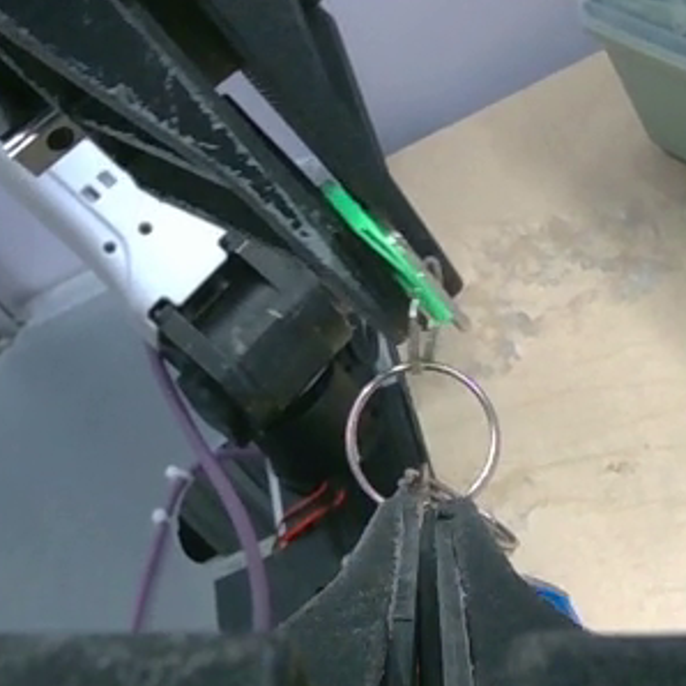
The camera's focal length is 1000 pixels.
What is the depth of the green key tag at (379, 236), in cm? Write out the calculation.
Real size ≈ 3.2 cm
Endpoints: (332, 182), (454, 323)
Size in the image = √((454 − 332)² + (323 − 182)²) = 186 px
Depth = focal length × real size / size in the image = 1000 × 3.2 / 186 = 17.2 cm
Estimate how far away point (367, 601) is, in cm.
10.0
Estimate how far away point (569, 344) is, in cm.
57.2
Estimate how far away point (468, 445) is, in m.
0.55
